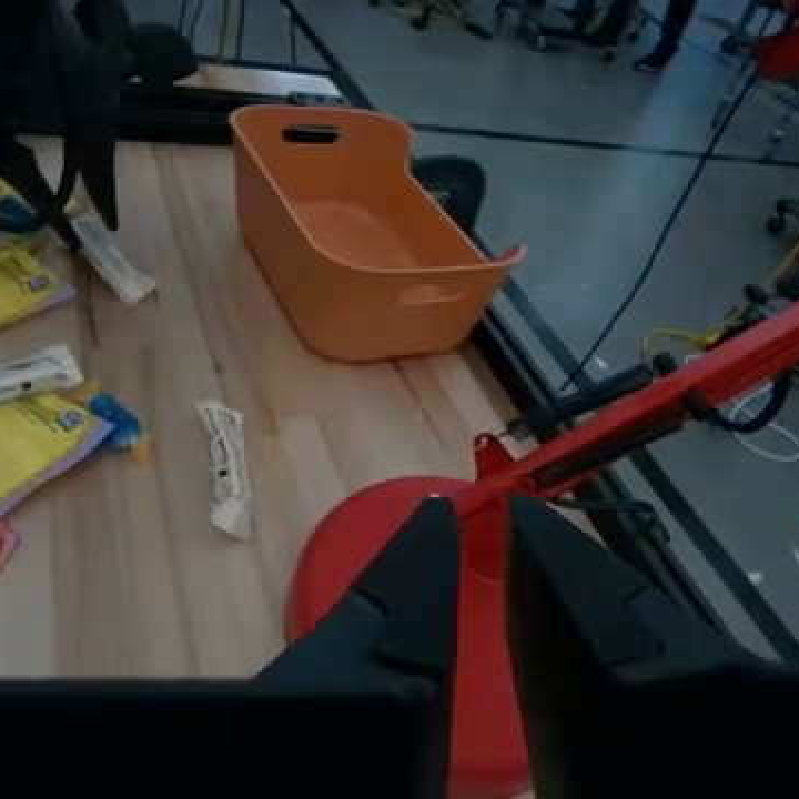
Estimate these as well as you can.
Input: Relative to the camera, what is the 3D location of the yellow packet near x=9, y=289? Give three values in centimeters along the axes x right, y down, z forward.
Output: [-21.7, -6.5, 40.6]
